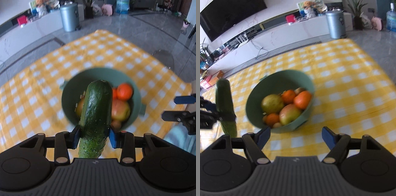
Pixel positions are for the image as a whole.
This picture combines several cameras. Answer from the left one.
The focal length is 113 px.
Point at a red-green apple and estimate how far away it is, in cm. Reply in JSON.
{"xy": [120, 111], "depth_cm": 27.3}
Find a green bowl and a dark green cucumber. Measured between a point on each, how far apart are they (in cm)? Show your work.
Green bowl: at (102, 74), depth ≈ 33.4 cm
Dark green cucumber: at (97, 111), depth ≈ 13.0 cm
Offset in the image plane ≈ 9.5 cm
Depth offset = 33.4 − 13.0 = 20.4 cm
Distance = √(offset in the image plane² + depth offset²) = √(9.5² + 20.4²) = 22.5 cm
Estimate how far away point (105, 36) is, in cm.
54.4
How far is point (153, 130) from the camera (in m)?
0.302
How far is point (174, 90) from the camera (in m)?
0.371
